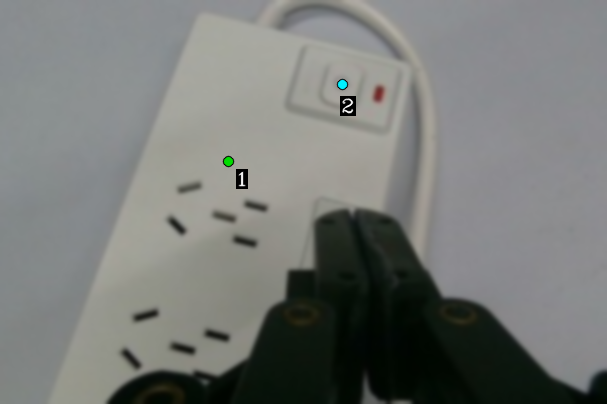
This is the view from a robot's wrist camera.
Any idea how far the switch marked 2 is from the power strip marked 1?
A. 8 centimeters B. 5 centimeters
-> B
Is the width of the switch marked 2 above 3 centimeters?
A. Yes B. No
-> B
